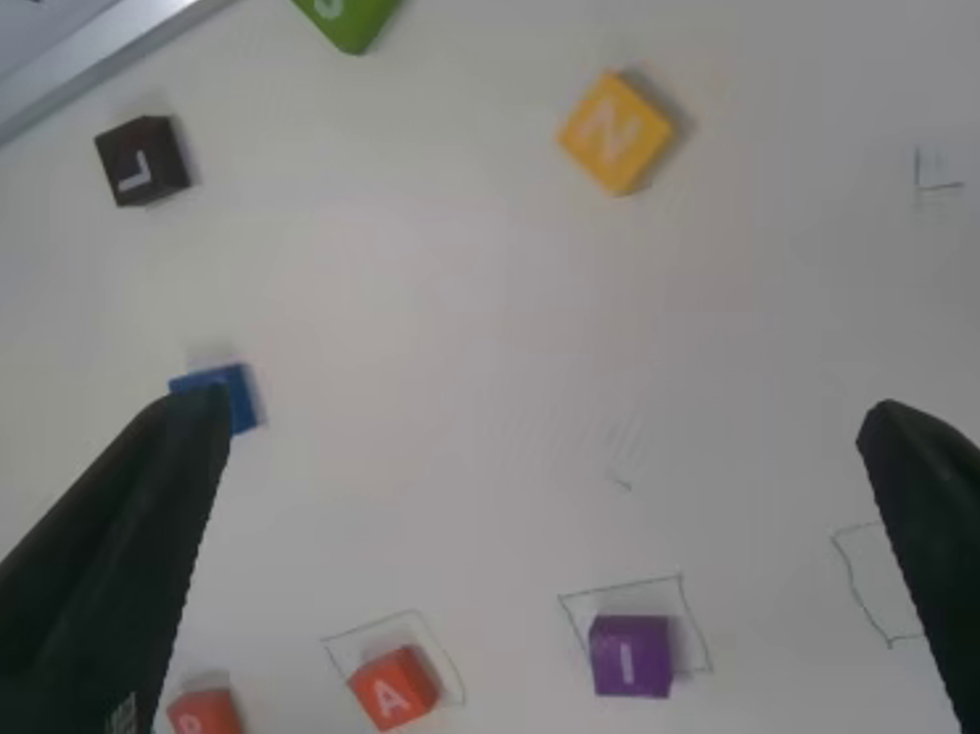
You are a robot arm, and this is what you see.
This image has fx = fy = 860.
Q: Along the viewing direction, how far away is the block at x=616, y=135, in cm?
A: 28.2
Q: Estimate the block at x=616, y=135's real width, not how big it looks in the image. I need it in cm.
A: 3.1
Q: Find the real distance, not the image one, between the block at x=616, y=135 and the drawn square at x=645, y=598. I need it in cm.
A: 17.7
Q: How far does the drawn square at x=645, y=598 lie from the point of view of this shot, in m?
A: 0.347
